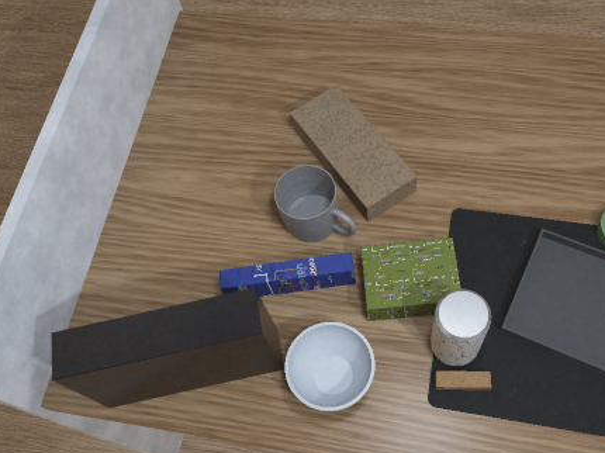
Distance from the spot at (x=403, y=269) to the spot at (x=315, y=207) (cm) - 18.2 cm
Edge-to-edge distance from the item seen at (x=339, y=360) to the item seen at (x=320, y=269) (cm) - 7.0 cm
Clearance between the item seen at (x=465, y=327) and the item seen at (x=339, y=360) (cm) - 8.0 cm
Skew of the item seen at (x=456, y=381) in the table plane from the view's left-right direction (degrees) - 3 degrees
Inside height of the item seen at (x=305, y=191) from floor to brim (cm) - 7.6 cm
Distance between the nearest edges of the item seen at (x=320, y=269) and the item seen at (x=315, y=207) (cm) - 3.4 cm
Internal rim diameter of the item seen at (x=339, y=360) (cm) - 10.7 cm
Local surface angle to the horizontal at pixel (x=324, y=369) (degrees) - 1 degree
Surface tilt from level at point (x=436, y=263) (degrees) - 0 degrees
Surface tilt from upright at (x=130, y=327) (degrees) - 90 degrees
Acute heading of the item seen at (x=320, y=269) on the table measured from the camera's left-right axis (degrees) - 5 degrees
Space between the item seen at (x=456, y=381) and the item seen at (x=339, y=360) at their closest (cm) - 8.5 cm
